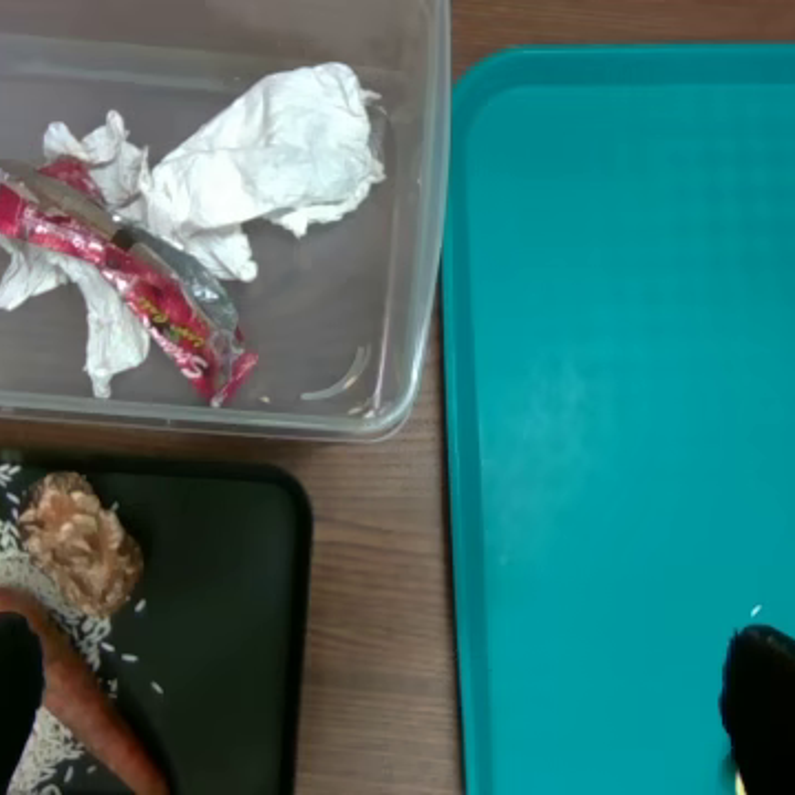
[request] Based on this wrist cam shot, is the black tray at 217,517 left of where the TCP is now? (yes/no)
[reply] Yes
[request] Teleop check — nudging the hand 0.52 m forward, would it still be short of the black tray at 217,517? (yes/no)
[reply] No
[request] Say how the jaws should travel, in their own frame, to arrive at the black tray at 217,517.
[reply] Left: 0.080 m, down: 0.131 m and forward: 0.214 m
